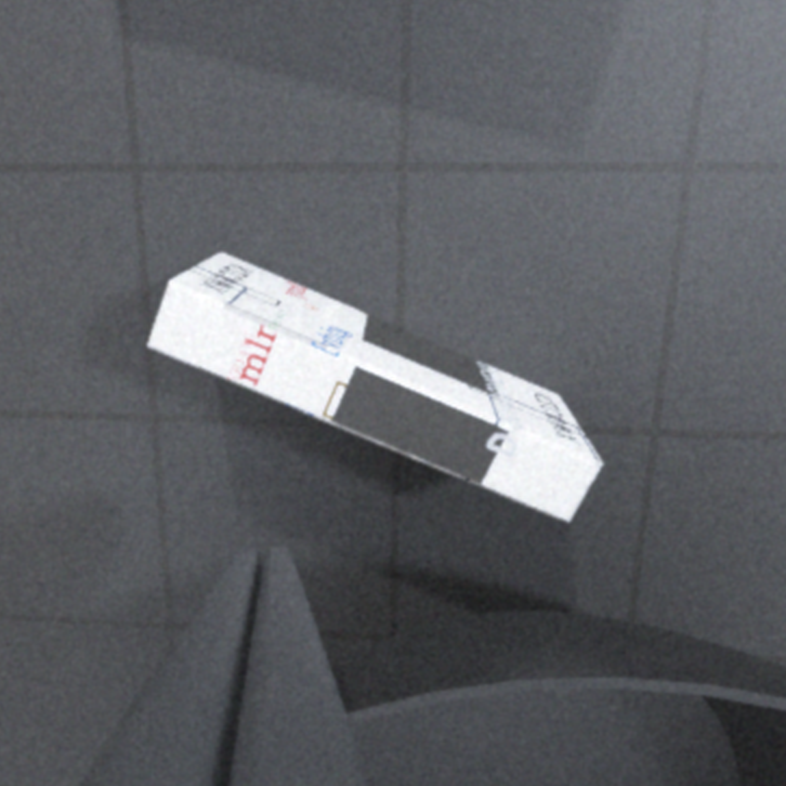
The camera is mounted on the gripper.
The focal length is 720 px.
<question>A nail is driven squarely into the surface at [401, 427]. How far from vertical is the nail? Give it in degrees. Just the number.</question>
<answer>0</answer>
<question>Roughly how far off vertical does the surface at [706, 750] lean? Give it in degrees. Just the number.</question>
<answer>90</answer>
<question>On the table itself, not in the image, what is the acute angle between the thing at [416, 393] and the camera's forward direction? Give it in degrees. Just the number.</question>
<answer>68</answer>
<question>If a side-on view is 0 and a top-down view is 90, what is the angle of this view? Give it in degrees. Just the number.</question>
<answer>72</answer>
